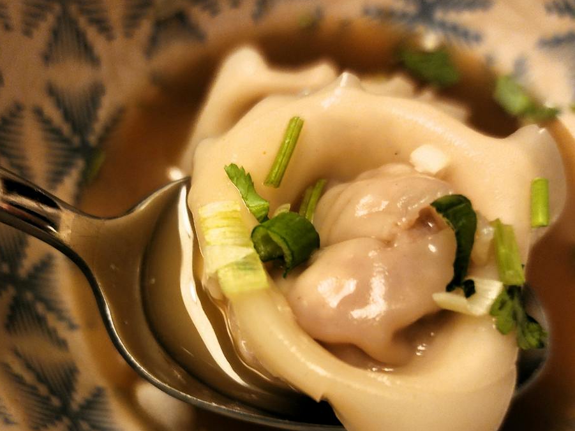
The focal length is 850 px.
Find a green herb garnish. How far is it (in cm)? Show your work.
Location: (462, 234)
Edges: (454, 194), (467, 296)
Apparent span = √((467 − 454)² + (296 − 194)²) = 103 px
Actual span ≈ 1.3 cm
Depth = focal length × actual span ÷ apparent span = 850 × 1.3 ÷ 103 = 10.7 cm
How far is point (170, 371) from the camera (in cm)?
12.8
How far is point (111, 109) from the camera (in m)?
0.151
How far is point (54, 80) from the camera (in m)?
0.138
